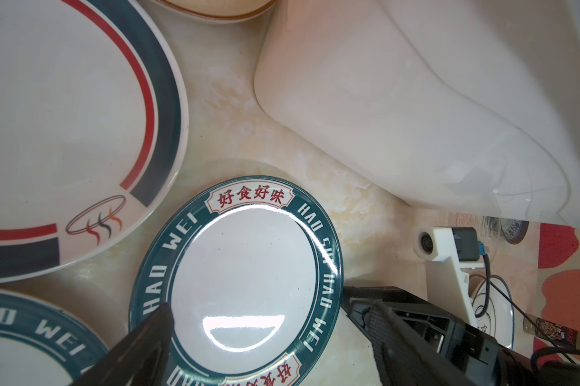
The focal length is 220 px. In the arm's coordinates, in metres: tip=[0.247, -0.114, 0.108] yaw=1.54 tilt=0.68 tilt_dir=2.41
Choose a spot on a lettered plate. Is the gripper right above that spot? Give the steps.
Lettered plate: pixel (235, 281)
Spot straight below the gripper: (220, 257)
Gap right in the image ≈ 0.013 m
Gap up in the image ≈ -0.021 m
Image right, in the arm's axes = (cos(yaw), sin(yaw)) = (cos(1.54), sin(1.54)) = (0.031, 1.000)
Image up, in the arm's axes = (-sin(yaw), cos(yaw)) = (-1.000, 0.031)
Move = gap right × image right + gap up × image up = 0.013 × (0.031, 1.000) + (-0.021) × (-1.000, 0.031) = (0.021, 0.012) m
New position = tip + move = (0.247, -0.114) + (0.021, 0.012) = (0.268, -0.102) m
Distance to move = √(0.021² + 0.012²) = 0.024 m
Lined up (within 0.02 m)? 0.024 ≥ 0.02, so no
